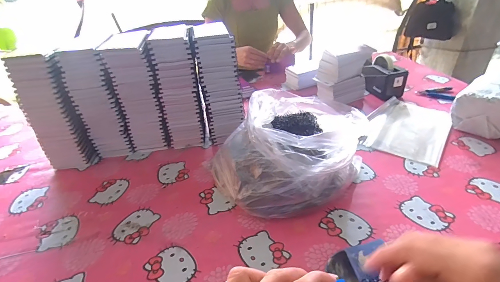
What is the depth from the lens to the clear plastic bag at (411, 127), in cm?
76.4
